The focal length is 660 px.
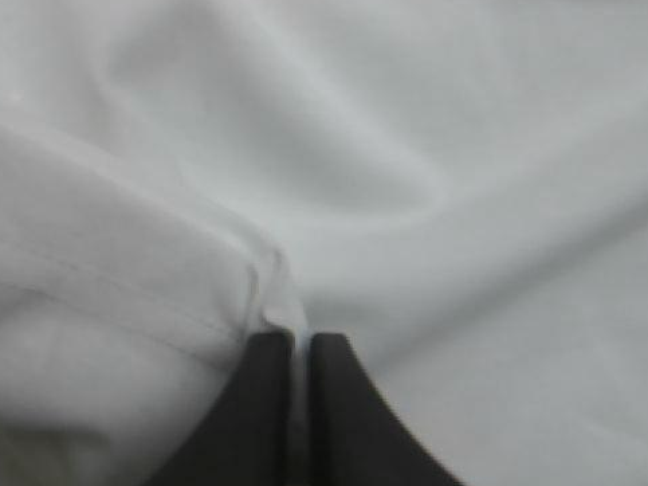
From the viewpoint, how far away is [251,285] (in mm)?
132

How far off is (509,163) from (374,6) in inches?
1.82

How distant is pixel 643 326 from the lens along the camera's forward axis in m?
0.17

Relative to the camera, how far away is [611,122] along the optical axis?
0.16 m

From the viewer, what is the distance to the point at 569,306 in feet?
0.53

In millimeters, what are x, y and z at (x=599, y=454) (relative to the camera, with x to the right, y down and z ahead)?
(67, 51, 169)

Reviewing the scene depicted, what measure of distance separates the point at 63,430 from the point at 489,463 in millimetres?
96

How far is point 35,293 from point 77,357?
1.5cm

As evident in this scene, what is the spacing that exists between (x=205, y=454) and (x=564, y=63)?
0.12 m

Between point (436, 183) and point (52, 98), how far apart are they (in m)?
0.08

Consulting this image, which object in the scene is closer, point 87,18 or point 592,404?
point 87,18

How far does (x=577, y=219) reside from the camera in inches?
6.10

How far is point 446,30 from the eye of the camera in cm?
14.2

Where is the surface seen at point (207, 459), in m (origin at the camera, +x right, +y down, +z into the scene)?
(-0.014, 0.025, 0.078)

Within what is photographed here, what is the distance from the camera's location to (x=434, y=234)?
5.77 inches

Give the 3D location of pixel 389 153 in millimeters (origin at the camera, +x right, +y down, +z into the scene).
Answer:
(14, -19, 142)

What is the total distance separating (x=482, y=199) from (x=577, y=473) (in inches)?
2.86

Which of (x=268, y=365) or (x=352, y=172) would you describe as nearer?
(x=268, y=365)

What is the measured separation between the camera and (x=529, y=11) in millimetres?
147

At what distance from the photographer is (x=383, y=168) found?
0.467ft
